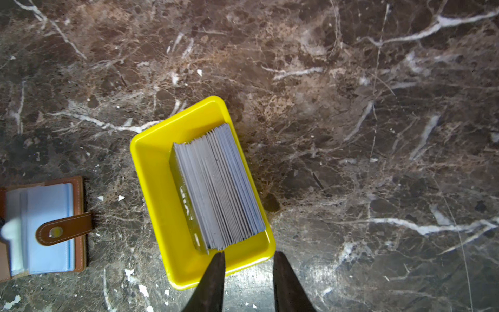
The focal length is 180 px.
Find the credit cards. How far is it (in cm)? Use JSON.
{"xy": [221, 186], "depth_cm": 14.0}
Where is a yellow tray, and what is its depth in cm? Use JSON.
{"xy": [154, 167], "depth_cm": 17.1}
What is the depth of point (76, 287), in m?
0.21
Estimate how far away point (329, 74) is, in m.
0.17
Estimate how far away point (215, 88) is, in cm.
19.4
